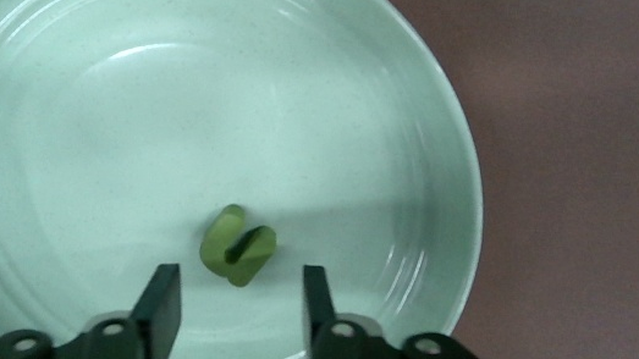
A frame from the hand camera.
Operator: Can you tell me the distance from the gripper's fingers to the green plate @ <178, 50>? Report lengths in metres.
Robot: Approx. 0.091 m.
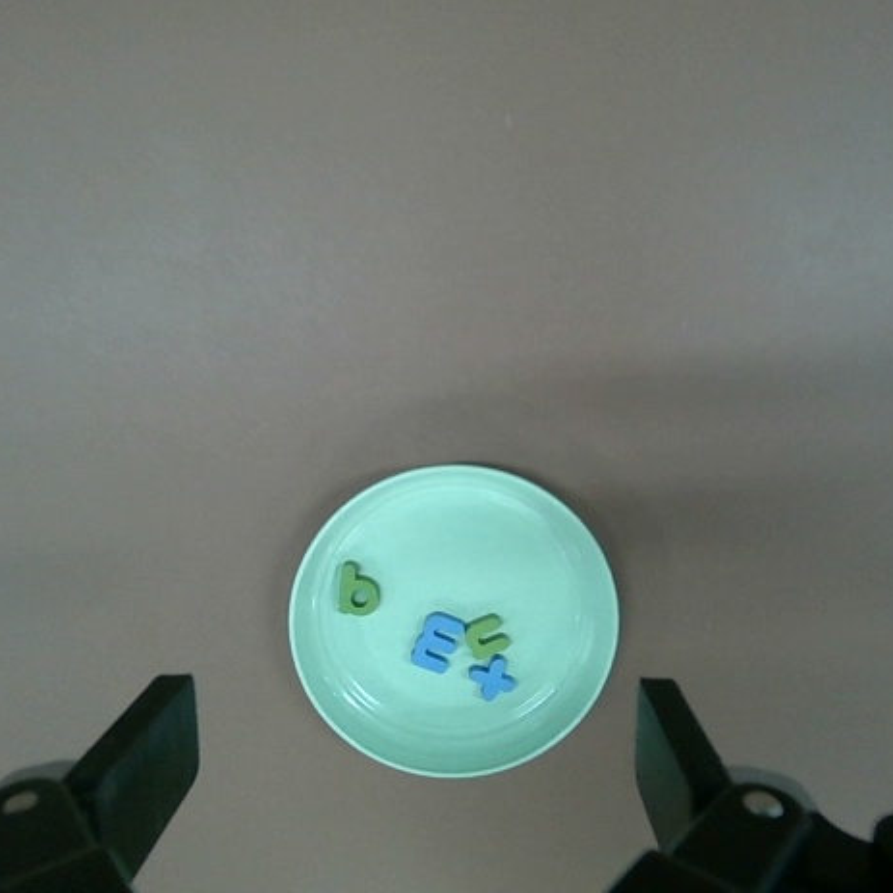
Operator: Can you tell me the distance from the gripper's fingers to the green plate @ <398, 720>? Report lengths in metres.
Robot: Approx. 0.341 m.
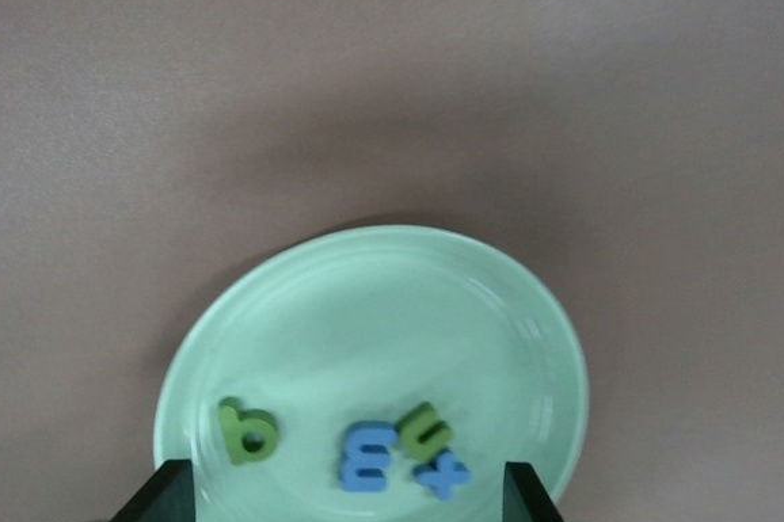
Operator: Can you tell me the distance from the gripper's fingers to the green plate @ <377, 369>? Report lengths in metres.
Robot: Approx. 0.095 m.
